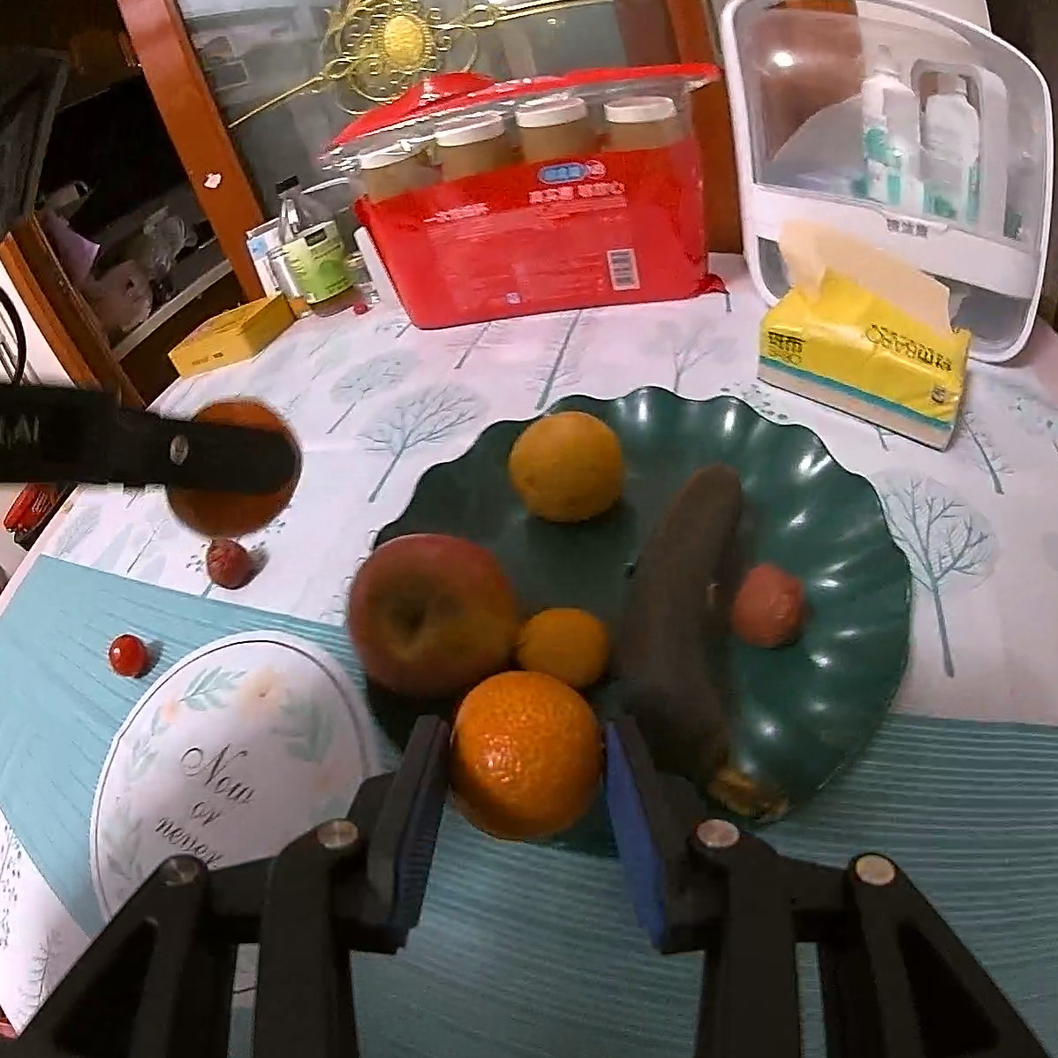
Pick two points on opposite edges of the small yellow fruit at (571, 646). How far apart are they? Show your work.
Real size ≈ 3.3 cm
Endpoints: (523, 628), (606, 659)
Size in pixels = √((606 - 523)² + (659 - 628)²) = 89 px
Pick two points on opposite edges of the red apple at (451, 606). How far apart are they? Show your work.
Real size ≈ 6.2 cm
Endpoints: (352, 640), (511, 587)
Size in pixels = √((511 - 352)² + (640 - 587)²) = 168 px
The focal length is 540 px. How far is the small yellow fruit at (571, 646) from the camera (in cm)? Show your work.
Depth = focal length · real size / size in pixels = 540 · 3.3 / 89 = 20.0 cm
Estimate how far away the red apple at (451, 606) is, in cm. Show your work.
Depth = focal length · real size / size in pixels = 540 · 6.2 / 168 = 19.9 cm
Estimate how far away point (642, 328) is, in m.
0.39
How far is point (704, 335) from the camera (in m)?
0.37
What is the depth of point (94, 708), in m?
0.28
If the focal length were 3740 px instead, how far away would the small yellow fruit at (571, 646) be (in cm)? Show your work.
Depth = focal length · real size / size in pixels = 3740 · 3.3 / 89 = 138.7 cm
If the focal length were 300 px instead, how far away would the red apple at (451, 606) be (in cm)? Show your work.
Depth = focal length · real size / size in pixels = 300 · 6.2 / 168 = 11.1 cm
